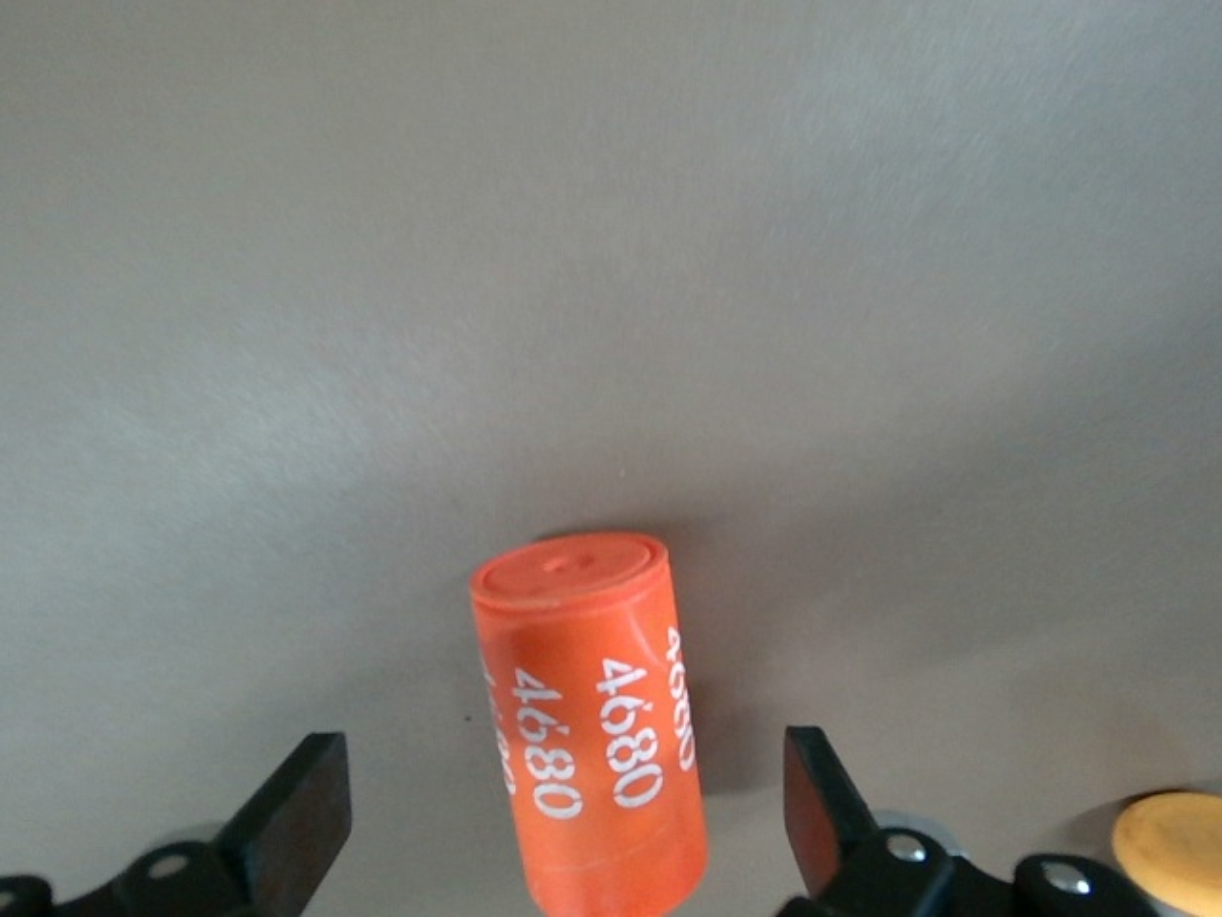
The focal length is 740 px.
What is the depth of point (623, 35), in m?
0.167
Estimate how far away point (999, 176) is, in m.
0.166
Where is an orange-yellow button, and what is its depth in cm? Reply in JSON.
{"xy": [1169, 835], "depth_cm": 18.0}
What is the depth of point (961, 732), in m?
0.192
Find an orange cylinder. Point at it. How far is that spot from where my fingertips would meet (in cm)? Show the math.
Where the fingertips would meet: at (570, 746), depth ≈ 16.4 cm
Orange cylinder: at (575, 610), depth ≈ 15.2 cm
Forward = object depth - fingertip depth = 15.2 - 16.4 = -1.2 cm
Right of the fingertips ≈ 0.2 cm
Down from the fingertips ≈ -3.3 cm
Distance = √(forward² + right² + down²) = √((-1.2)² + 0.2² + (-3.3)²) = 3.5 cm
